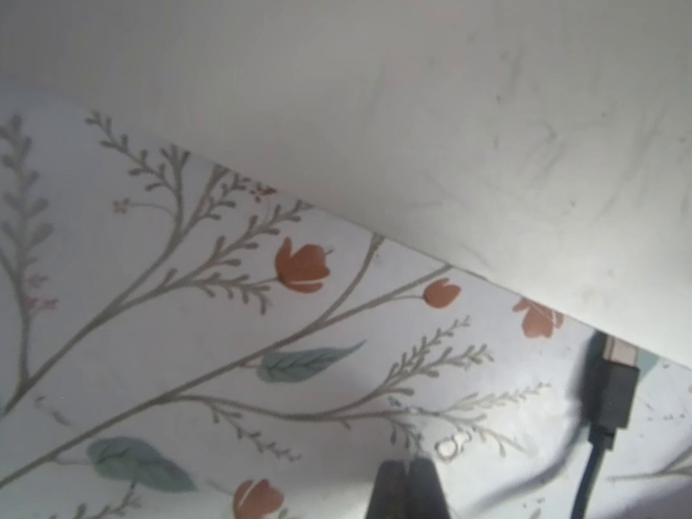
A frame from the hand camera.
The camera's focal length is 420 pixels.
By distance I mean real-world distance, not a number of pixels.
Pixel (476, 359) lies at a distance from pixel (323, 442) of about 4 centimeters.
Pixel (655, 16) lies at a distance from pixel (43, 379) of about 13 centimeters.
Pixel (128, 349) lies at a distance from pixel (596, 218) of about 10 centimeters.
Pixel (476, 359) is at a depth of 9 centimeters.
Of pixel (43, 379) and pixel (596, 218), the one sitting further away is pixel (43, 379).
